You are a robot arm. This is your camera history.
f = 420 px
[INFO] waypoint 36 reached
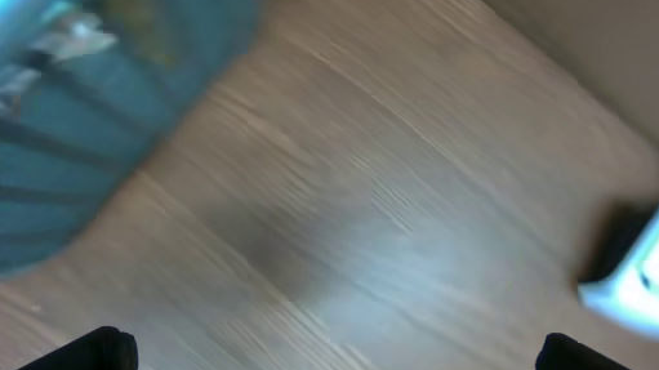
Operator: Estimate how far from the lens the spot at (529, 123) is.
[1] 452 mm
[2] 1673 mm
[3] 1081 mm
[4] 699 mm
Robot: [1]
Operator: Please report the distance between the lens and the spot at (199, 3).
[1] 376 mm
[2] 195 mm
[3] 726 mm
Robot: [1]
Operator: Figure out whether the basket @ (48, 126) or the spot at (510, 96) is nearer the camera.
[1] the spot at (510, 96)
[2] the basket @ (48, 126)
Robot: [2]
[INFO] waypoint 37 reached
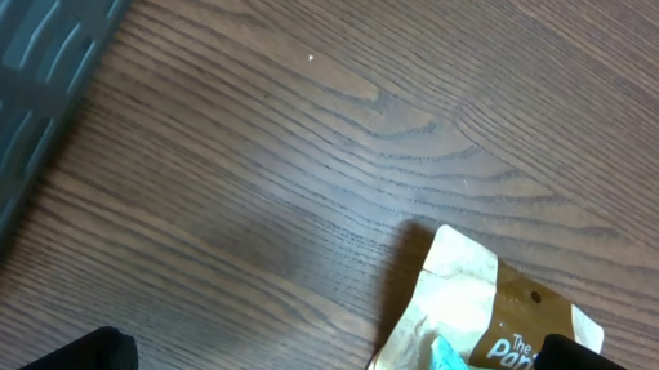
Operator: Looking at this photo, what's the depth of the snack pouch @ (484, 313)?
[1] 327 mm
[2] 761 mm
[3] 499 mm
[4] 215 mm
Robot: [4]
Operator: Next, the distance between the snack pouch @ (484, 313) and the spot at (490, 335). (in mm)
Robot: 12 mm
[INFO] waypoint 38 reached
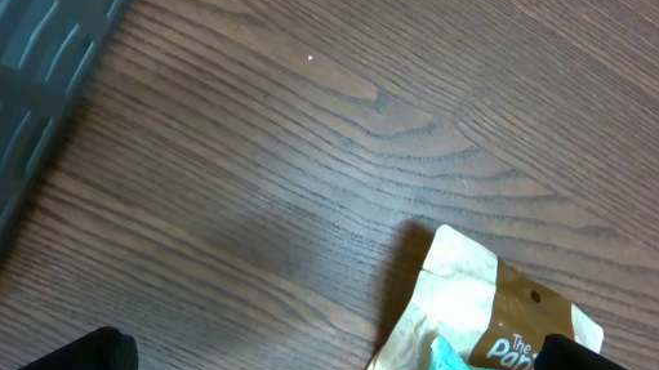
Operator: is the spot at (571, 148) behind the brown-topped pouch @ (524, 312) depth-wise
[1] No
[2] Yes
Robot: [2]
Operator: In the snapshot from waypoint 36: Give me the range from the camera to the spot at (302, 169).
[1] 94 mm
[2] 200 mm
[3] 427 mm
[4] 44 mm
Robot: [3]
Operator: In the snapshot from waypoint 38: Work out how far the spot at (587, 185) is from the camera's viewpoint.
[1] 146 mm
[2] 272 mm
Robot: [2]
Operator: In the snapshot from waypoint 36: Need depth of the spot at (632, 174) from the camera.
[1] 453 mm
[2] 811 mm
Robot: [1]
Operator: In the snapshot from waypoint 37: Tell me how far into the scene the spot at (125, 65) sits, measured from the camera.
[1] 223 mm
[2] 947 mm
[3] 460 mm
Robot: [1]
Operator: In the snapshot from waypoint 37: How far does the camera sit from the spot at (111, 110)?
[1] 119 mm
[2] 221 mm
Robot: [2]
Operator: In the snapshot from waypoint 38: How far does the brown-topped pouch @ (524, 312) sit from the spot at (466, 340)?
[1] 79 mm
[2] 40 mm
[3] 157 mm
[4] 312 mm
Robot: [2]
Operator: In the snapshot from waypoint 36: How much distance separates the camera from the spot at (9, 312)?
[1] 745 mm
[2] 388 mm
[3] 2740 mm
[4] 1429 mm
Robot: [2]
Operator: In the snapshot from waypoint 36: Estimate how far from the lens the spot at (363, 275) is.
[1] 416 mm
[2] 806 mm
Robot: [1]
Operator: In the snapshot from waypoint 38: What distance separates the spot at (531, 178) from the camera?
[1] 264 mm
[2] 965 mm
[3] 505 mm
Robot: [1]
